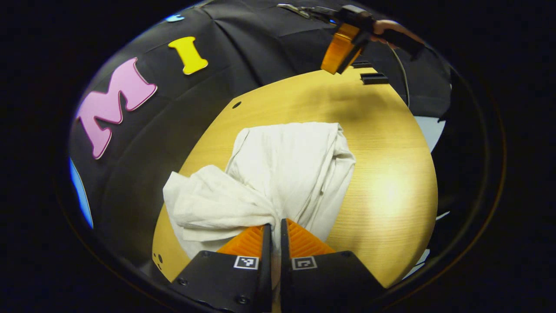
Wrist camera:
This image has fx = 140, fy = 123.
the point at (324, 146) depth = 17.8cm
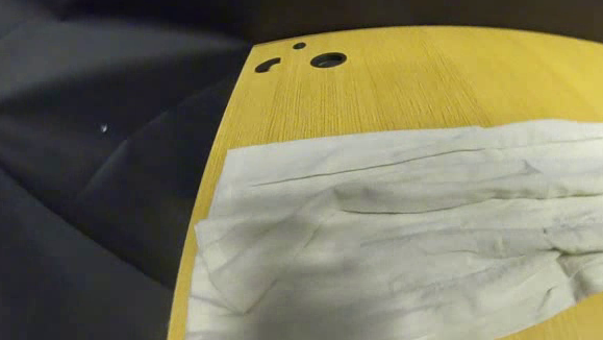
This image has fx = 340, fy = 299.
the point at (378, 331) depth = 18.1cm
